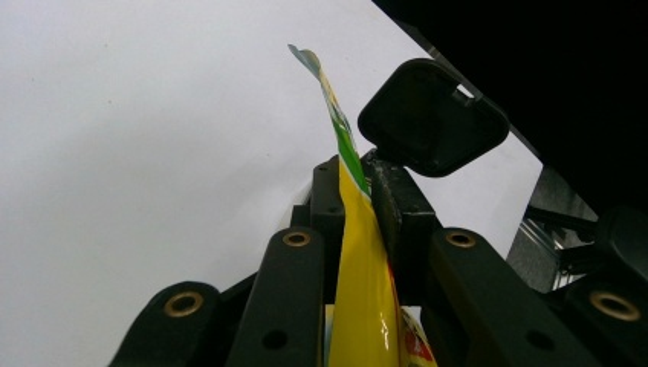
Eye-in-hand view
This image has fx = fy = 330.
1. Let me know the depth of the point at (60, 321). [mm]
About 203 millimetres.
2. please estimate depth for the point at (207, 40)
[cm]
About 31.3 centimetres.
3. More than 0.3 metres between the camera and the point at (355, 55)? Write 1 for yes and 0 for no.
1
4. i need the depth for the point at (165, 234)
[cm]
About 24.2 centimetres.
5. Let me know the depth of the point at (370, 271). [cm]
About 8.2 centimetres.
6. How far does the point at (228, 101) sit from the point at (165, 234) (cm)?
About 12.9 centimetres.
